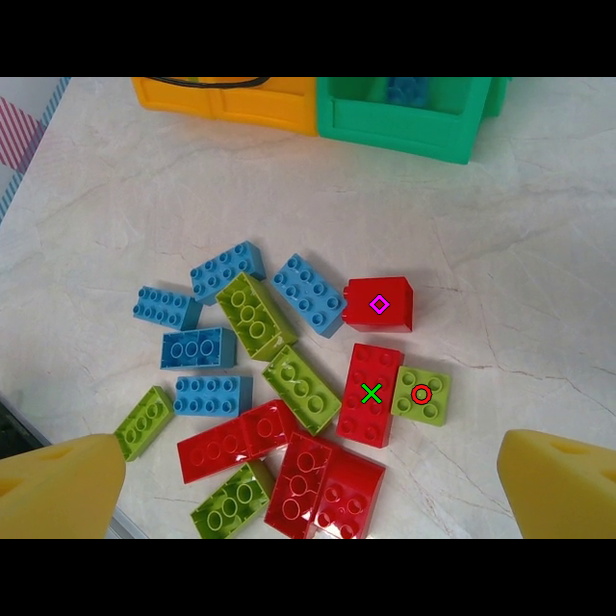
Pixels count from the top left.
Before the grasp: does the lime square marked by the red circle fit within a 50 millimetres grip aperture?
yes

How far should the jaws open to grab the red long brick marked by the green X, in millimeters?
32 millimetres

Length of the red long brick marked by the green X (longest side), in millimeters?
64 millimetres

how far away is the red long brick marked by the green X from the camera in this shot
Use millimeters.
249 millimetres

